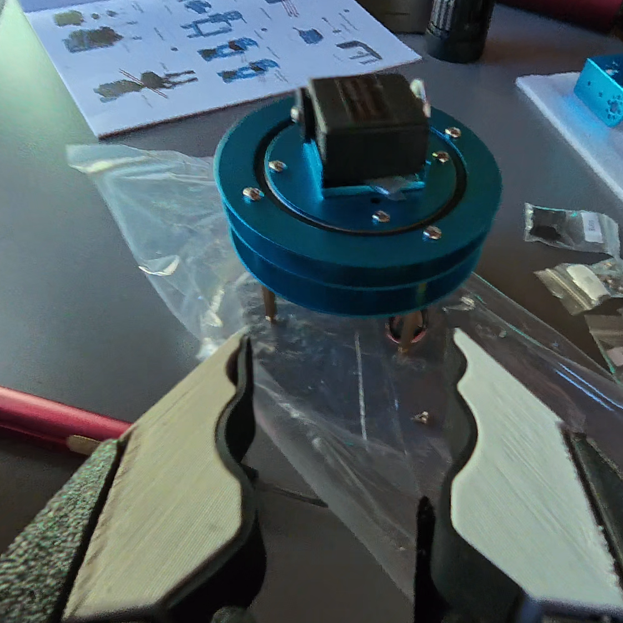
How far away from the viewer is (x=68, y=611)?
5.9cm

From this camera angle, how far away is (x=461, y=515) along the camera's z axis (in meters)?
0.07

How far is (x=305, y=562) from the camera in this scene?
0.16 m

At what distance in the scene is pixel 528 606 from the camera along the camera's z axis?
2.10 inches

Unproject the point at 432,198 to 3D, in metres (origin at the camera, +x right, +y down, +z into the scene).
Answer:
(0.050, -0.044, 0.186)

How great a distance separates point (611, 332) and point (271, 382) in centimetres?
18.5

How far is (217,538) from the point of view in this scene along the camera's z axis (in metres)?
0.07

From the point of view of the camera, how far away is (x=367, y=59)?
432mm

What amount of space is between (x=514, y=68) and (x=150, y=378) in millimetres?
418

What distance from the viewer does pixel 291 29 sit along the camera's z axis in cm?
46.2

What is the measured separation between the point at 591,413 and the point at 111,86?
0.41 m

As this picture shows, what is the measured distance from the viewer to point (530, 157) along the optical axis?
13.31 inches

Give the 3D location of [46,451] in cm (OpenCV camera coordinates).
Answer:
(-11.2, 6.2, 19.6)

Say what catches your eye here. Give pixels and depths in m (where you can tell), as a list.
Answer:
- grey table (51, 261): 0.272 m
- black servo (366, 131): 0.171 m
- clear bag (340, 399)
